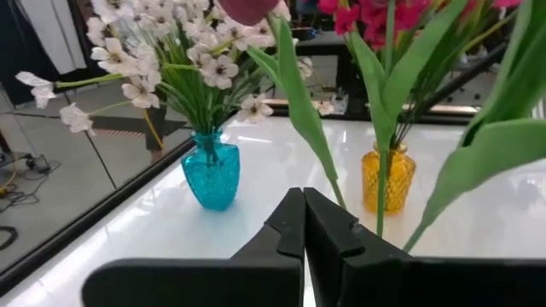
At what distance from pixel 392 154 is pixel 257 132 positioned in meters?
0.403

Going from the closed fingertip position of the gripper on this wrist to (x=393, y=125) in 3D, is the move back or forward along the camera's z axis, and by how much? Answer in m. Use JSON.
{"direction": "forward", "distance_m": 0.094}

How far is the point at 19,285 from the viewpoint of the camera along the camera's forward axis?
1.098ft

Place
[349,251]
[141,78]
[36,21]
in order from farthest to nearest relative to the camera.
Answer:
[36,21], [141,78], [349,251]

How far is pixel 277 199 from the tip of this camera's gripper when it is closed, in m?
0.359

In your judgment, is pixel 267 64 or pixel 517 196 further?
pixel 517 196

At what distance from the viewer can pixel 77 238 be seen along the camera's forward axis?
404mm

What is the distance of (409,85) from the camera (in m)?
0.194

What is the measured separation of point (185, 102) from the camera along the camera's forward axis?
1.134 ft

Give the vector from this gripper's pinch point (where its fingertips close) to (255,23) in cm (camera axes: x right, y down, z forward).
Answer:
(-2.3, -10.7, 7.3)

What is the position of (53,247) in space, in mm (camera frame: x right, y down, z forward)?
(-303, 125, 374)

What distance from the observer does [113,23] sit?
0.795ft

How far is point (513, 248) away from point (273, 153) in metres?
0.425

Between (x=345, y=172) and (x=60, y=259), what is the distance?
1.525ft

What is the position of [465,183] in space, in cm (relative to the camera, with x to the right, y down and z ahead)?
(7.9, 1.1, 11.5)

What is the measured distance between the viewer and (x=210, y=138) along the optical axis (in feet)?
1.317

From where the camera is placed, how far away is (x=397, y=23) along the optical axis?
0.706 feet

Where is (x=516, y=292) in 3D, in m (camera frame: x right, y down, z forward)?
(0.031, 0.017, 0.035)

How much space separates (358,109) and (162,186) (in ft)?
1.771

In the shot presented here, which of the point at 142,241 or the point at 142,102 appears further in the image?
the point at 142,241

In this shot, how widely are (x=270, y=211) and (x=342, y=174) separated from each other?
168 millimetres

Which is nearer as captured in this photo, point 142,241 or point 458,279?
point 458,279

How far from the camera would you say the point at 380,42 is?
231 millimetres

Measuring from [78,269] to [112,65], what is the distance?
27.7 cm

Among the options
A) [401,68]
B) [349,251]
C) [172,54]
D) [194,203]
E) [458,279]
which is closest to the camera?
[458,279]

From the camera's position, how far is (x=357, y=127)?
727 millimetres

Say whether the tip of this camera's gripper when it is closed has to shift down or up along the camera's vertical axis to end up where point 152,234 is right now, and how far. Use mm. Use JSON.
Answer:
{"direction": "down", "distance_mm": 96}
